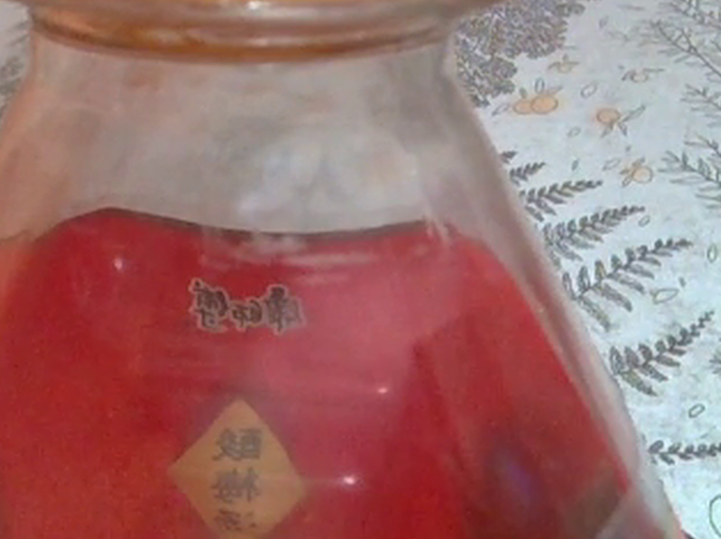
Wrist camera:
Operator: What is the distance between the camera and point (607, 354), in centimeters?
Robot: 27 centimeters from the camera.
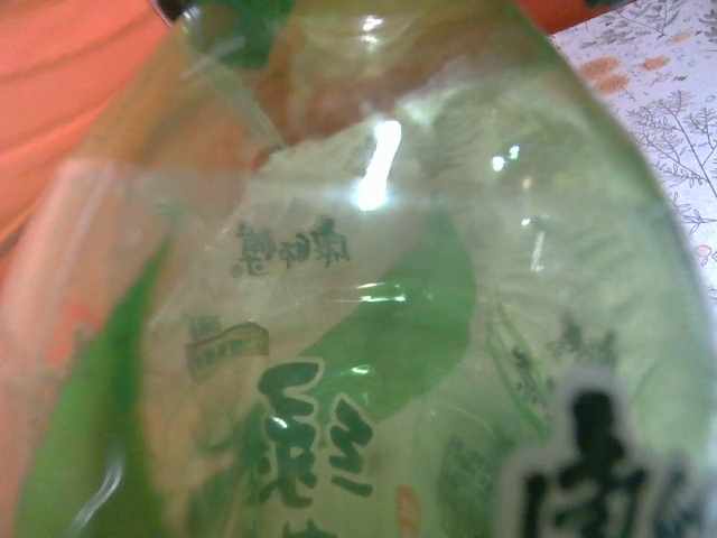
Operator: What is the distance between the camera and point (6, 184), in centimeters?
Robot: 53 centimeters from the camera.
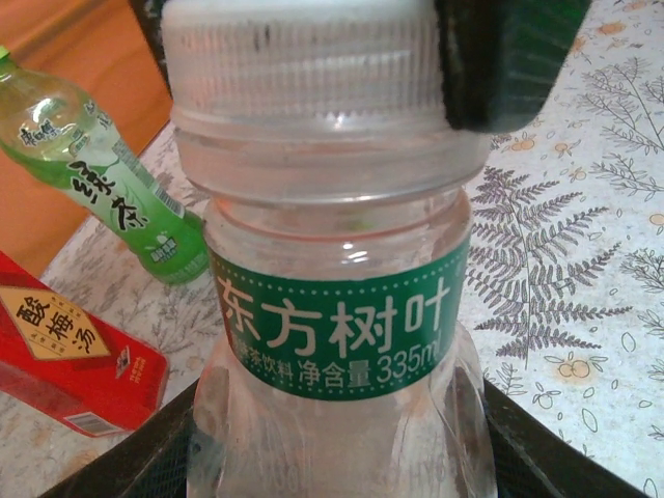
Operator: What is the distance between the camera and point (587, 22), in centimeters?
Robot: 38 centimeters from the camera.
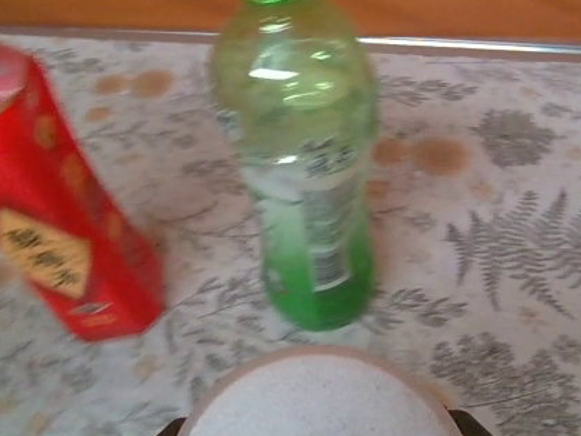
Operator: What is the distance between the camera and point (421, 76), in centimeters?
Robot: 46 centimeters from the camera.
